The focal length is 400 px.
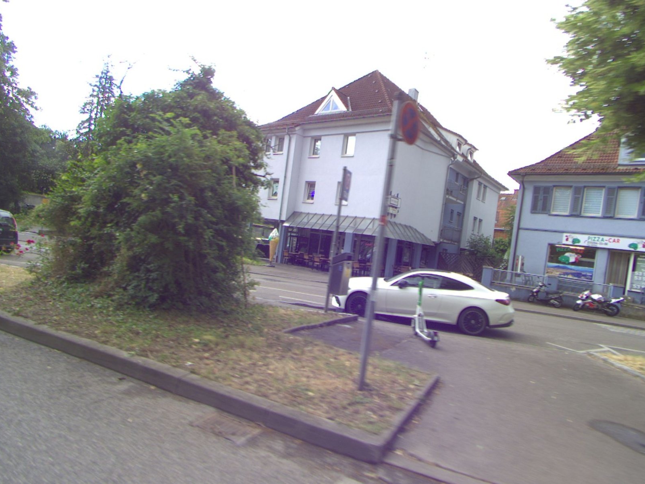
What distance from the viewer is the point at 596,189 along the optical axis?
22.0m

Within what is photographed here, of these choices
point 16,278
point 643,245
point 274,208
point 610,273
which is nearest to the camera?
point 16,278

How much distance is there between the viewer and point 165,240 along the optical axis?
5.84 metres

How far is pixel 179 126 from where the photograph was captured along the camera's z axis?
588 centimetres

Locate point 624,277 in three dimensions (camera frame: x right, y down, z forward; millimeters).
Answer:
(16390, 1841, 20860)

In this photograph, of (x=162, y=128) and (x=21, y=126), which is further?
(x=21, y=126)

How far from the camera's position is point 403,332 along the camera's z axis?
7.98 m

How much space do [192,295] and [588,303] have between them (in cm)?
1859

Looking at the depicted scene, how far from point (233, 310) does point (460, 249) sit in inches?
1115

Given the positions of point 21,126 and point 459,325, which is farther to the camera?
point 21,126

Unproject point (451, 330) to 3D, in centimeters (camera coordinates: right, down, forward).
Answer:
(336, 223, 1017)

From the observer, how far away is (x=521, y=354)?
722 cm

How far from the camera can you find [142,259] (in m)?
6.48

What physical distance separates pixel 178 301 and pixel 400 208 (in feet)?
63.2

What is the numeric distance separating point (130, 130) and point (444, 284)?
7753 mm

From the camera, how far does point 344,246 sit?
23.7 metres

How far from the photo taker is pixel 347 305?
10.5m

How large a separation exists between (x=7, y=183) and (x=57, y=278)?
40578 mm

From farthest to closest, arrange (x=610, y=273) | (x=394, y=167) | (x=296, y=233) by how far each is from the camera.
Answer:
(x=296, y=233) > (x=610, y=273) > (x=394, y=167)

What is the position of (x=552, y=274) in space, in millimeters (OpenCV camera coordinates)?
(13628, 1831, 22900)

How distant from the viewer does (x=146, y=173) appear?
5.73m

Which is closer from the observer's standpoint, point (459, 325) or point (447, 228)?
point (459, 325)

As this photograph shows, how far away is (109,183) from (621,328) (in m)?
17.9
